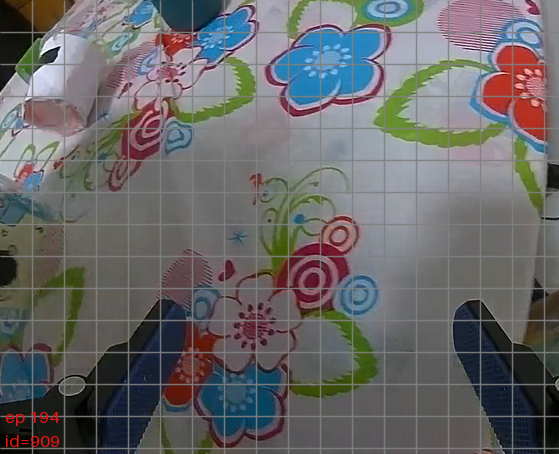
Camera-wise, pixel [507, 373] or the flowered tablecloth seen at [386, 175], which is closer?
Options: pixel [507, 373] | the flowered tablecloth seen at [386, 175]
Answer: pixel [507, 373]
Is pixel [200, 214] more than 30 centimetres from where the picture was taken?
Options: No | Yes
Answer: No
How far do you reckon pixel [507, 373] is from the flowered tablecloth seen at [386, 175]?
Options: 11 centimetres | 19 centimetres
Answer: 11 centimetres
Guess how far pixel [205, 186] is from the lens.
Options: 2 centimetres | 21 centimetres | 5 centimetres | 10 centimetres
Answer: 21 centimetres
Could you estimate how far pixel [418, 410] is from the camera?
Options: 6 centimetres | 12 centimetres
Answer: 12 centimetres
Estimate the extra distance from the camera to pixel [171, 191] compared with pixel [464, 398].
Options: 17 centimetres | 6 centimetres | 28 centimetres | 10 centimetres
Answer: 10 centimetres
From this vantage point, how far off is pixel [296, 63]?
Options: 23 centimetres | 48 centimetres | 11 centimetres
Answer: 23 centimetres
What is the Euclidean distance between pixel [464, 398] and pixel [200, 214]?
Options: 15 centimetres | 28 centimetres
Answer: 15 centimetres
